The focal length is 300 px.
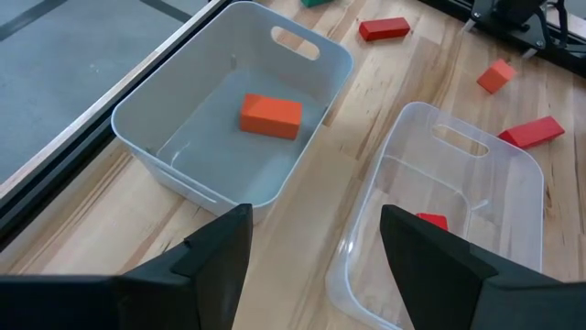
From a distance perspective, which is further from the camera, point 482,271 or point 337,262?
point 337,262

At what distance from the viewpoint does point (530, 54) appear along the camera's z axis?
1.602 ft

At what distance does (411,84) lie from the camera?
411mm

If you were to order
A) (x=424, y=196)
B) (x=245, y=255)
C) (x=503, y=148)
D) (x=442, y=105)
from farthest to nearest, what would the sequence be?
(x=442, y=105) > (x=424, y=196) > (x=503, y=148) > (x=245, y=255)

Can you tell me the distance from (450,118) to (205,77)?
0.825 ft

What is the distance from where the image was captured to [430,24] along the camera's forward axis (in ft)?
1.597

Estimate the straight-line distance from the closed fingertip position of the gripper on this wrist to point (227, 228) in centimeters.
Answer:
4.0

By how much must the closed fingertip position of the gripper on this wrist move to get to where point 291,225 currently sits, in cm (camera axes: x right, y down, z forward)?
(-1.4, 3.6, 17.9)

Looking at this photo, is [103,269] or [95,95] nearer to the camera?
[103,269]

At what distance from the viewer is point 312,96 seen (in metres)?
0.360

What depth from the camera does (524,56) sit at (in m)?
0.492

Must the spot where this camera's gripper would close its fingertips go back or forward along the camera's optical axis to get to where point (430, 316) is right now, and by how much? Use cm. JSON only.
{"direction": "back", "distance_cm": 3.2}

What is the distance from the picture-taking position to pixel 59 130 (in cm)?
116.9

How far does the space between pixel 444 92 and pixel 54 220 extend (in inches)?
18.67

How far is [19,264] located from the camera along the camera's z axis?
0.233 metres

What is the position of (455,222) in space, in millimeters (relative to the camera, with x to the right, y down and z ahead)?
(176, 60, 324)

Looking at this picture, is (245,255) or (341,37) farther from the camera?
(341,37)

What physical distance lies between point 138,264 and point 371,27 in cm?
41.6

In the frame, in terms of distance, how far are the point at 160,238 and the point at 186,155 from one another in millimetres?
84

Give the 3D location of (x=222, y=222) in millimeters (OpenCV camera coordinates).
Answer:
(-21, 16, 87)

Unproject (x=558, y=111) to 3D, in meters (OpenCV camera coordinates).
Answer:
(0.400, -0.086, 0.445)

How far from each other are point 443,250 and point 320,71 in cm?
28.4

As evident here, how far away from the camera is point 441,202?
0.332 metres

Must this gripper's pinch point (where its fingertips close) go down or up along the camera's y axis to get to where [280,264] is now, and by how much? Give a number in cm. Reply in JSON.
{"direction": "down", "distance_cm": 6.9}

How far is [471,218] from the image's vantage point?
33.0cm

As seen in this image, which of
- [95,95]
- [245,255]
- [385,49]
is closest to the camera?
[245,255]

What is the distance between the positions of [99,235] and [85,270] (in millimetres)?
30
